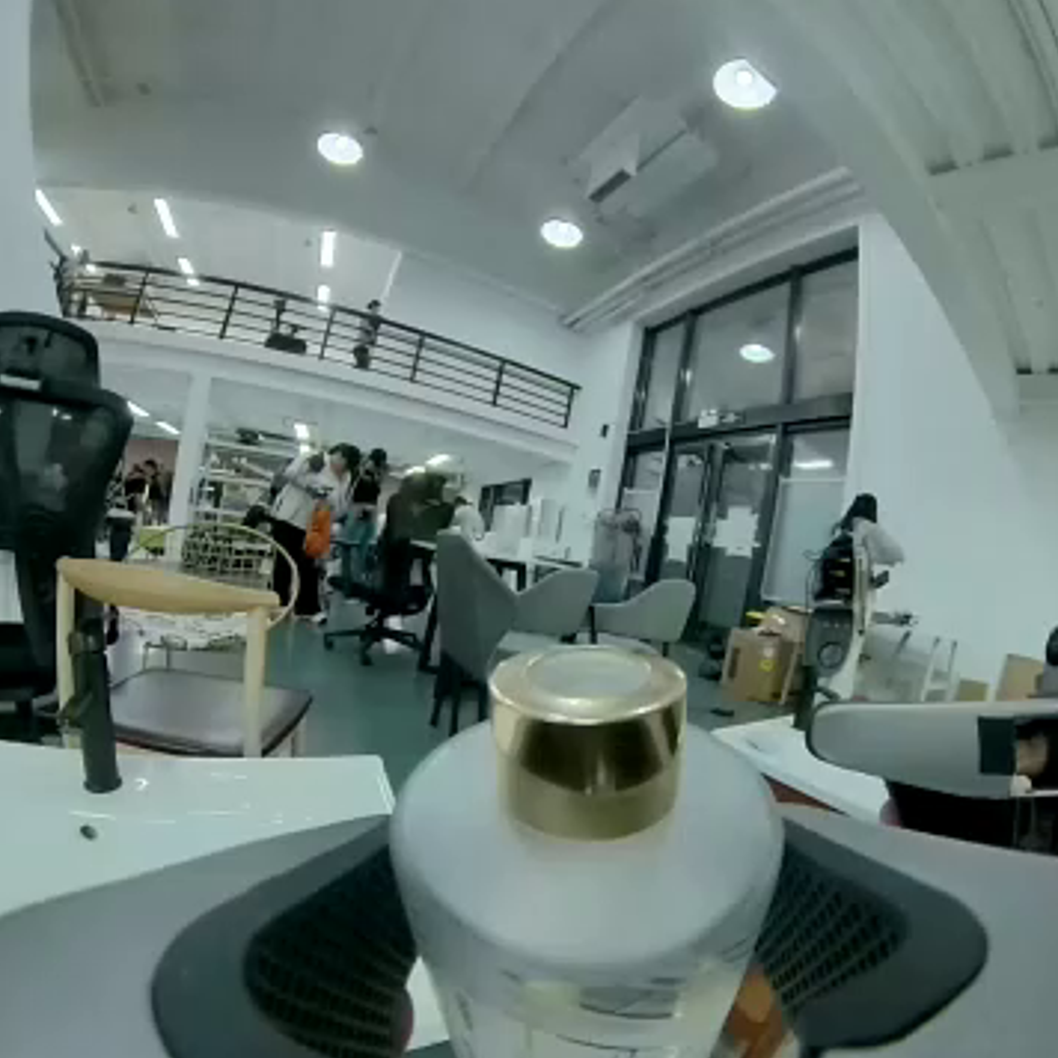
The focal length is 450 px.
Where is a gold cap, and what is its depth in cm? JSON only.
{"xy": [586, 726], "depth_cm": 5.4}
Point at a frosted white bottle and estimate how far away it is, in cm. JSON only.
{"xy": [586, 857], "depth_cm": 5.6}
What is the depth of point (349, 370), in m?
4.75
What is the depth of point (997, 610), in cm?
241.5
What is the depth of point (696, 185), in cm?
396.9
